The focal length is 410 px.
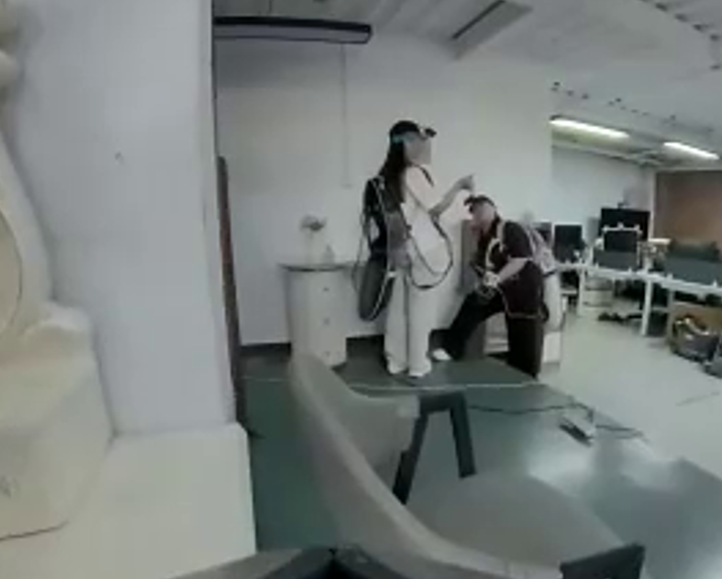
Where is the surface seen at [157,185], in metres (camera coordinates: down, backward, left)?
(-0.096, -0.343, 0.177)

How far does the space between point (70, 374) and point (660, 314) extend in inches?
232.00

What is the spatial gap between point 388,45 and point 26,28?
3.35 m

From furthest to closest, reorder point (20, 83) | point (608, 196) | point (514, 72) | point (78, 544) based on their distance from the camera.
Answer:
point (608, 196)
point (514, 72)
point (20, 83)
point (78, 544)

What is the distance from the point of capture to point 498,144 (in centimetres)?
352.0

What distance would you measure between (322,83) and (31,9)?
3.02 metres

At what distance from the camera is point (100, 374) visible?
0.33 metres

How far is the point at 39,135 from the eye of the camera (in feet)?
0.99

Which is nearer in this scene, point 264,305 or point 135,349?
point 135,349

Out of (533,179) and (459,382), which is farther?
(533,179)

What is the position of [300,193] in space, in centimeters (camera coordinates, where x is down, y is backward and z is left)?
(-71.1, -302.7, 43.6)

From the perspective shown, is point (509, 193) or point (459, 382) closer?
point (459, 382)

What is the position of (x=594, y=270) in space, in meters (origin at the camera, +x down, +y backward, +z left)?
(-0.304, -5.090, -3.025)

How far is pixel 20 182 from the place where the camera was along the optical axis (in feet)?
0.96

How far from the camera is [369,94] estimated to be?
3.13 m

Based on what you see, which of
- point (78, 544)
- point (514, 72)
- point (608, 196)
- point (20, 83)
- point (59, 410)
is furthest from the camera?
point (608, 196)

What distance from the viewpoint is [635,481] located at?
1.50m

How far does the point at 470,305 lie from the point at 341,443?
9.489 feet

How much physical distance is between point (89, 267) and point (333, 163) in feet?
9.55

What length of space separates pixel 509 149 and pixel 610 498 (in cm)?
298.7

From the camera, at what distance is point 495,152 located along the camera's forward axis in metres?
3.52

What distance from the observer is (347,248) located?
3.15 metres

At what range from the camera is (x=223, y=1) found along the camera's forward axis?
247.8 cm
